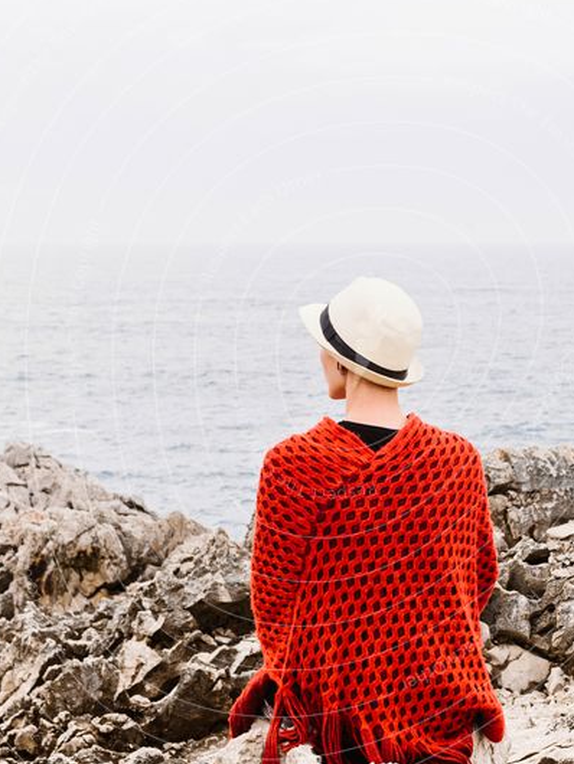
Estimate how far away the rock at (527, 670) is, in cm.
679.7
